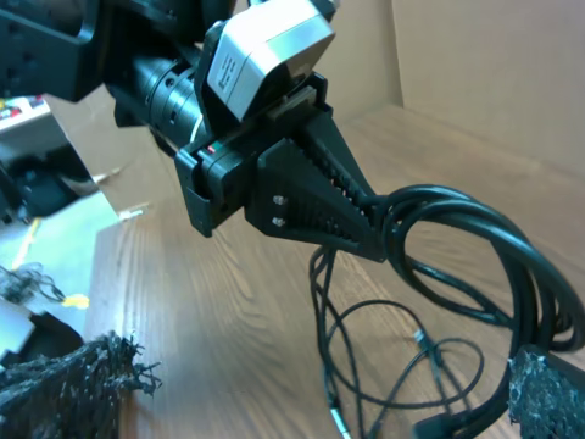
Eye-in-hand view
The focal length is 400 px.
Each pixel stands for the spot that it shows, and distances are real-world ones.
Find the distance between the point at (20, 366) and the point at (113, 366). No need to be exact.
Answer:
About 37 centimeters
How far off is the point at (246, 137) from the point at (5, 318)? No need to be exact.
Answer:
About 33 centimeters
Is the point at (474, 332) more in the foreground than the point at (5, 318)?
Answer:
No
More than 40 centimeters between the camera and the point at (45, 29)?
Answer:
No
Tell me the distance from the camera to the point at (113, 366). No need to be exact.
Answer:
About 9 centimeters
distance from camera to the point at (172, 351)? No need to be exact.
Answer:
About 57 centimeters
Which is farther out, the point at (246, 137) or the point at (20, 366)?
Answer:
The point at (20, 366)
